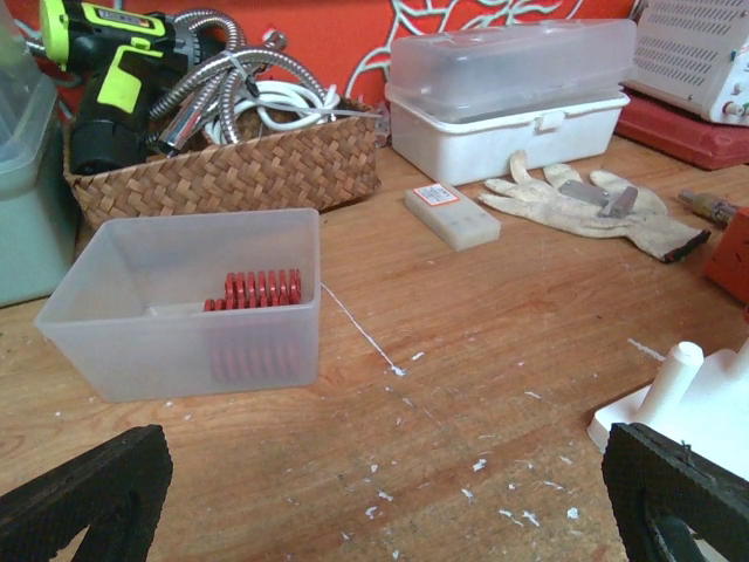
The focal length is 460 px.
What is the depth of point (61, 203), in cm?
36.7
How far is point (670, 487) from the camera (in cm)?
7.3
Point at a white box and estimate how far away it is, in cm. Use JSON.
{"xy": [464, 152], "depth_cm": 47.9}
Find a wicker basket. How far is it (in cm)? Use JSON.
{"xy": [318, 166], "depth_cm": 41.8}
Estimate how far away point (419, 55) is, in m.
0.48
